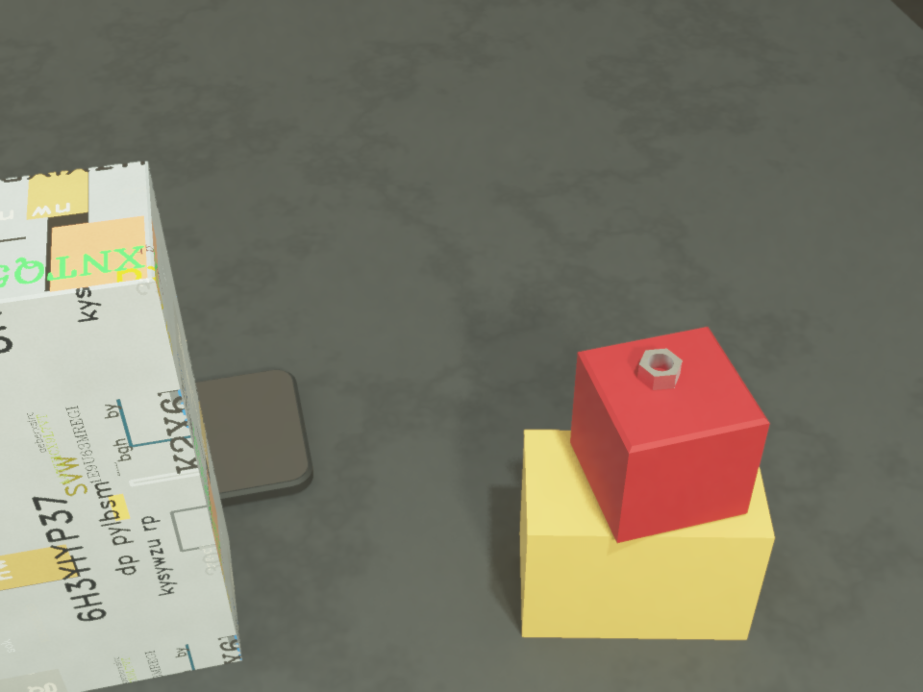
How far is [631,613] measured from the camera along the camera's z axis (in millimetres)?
455

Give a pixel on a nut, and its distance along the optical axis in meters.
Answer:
[662,362], 0.412 meters

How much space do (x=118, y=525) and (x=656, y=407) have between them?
18.0cm

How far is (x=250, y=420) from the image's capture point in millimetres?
540

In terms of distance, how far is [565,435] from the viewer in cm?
45.9

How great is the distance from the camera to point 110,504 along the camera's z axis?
38.6cm

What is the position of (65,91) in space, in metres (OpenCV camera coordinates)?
(-0.249, -0.160, 0.762)

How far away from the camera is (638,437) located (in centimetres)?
39.1

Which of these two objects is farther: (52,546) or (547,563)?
(547,563)

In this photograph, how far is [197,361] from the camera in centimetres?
58.0

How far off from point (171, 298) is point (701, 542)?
200 mm

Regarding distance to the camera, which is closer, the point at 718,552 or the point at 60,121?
the point at 718,552

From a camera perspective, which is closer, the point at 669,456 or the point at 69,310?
the point at 69,310

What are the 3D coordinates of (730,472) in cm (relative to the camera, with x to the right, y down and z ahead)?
(9.1, 4.3, 40.9)

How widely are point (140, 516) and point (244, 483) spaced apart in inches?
4.75

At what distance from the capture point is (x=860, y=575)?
19.17 inches

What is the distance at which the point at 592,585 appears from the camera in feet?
1.454

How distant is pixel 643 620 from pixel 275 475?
167 millimetres
